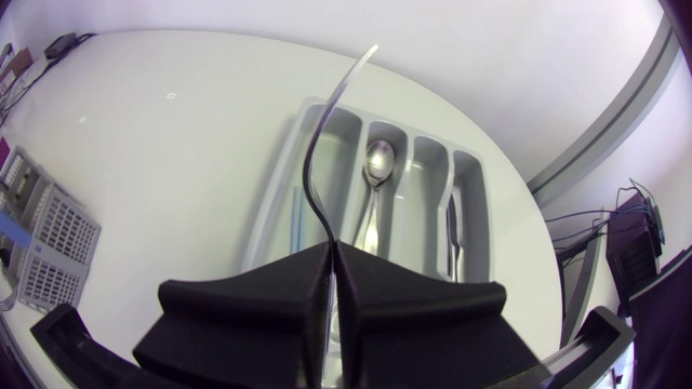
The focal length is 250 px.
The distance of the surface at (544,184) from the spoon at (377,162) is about 41.0 centimetres.
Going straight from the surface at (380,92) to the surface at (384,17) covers 17.5 centimetres.
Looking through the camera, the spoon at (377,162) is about 33.7 centimetres away.
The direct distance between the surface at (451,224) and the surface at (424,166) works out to 10.0 centimetres.
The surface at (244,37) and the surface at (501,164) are 66.0 centimetres apart.
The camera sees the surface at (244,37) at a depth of 49.6 centimetres.
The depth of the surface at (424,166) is 36.8 centimetres.
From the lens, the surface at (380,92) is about 46.4 centimetres away.
